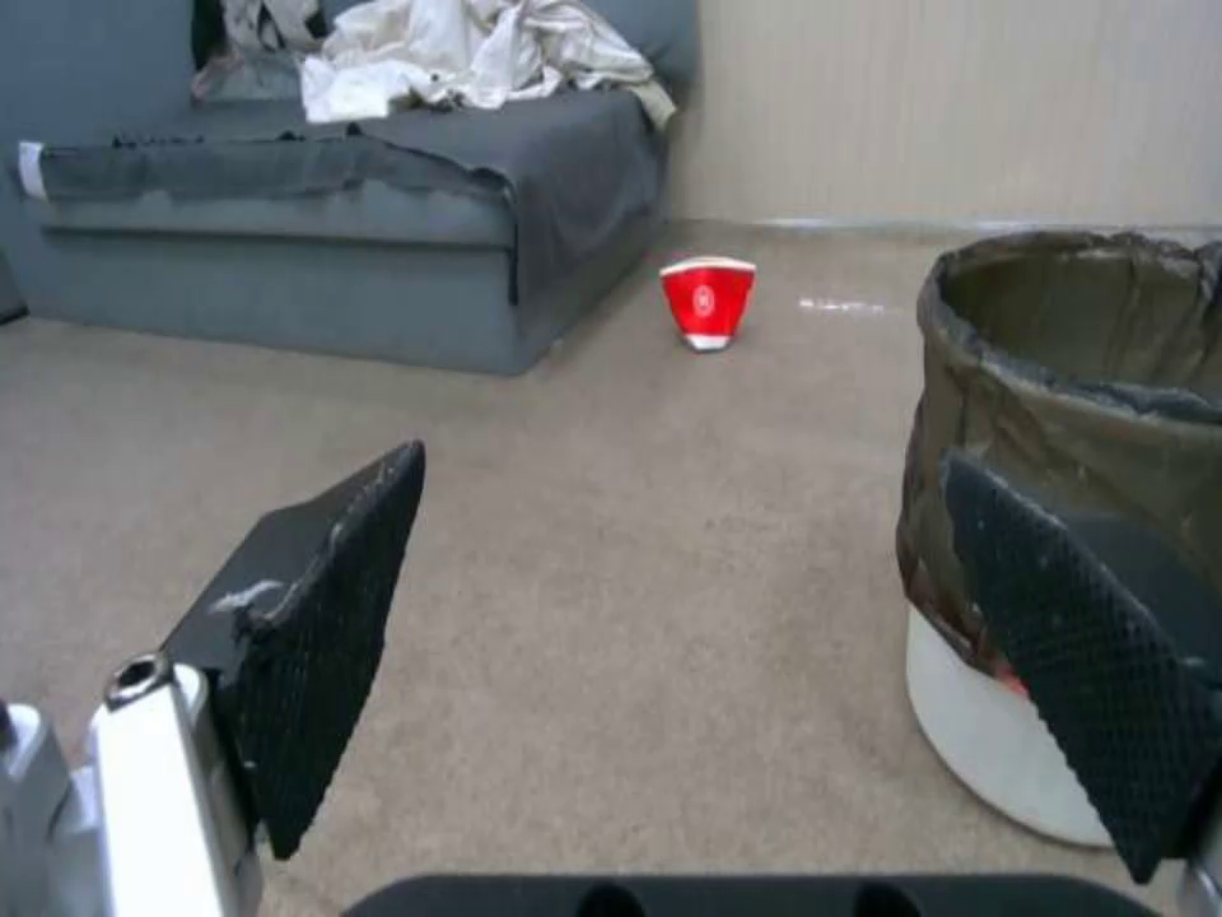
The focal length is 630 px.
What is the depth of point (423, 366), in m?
1.031
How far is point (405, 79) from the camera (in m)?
1.081
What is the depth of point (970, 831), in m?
0.401
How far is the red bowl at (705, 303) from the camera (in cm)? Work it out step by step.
Physical span: about 12.5 cm
Edges: (670, 303), (747, 303)
Apparent span = 747 - 670 = 77 px
Distance = focal length * physical span / apparent span = 630 * 12.5 / 77 = 102.3 cm
